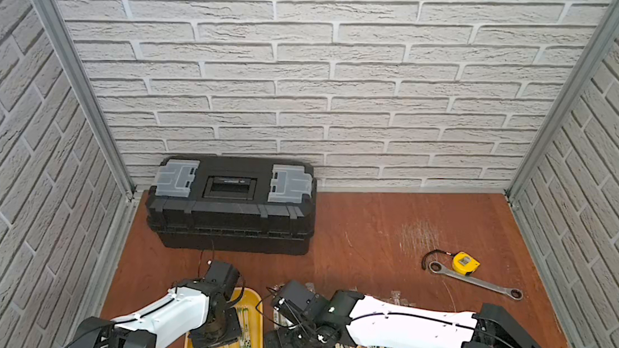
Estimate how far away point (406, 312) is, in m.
0.571
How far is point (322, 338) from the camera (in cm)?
62.1
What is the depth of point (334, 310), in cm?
63.1
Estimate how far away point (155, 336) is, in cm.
48.6
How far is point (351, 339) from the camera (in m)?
0.612
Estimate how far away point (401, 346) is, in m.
0.557
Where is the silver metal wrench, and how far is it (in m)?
(438, 268), 1.053 m
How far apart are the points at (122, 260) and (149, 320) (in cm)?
61.0
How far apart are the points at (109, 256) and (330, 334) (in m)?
0.789
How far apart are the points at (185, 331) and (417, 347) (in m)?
0.340
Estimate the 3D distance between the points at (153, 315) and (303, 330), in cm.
27.5
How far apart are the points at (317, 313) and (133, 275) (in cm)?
59.2
